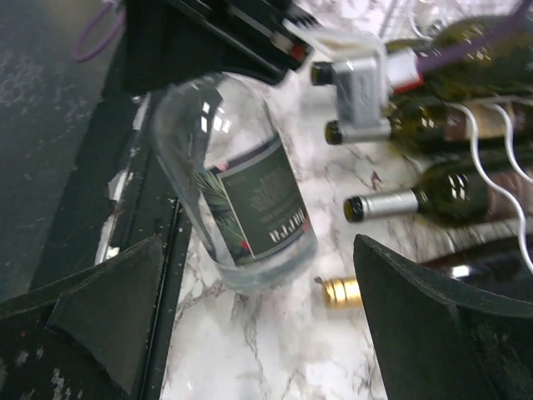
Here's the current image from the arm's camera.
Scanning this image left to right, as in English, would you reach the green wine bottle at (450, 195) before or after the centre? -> after
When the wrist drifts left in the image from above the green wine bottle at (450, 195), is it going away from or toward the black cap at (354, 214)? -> toward
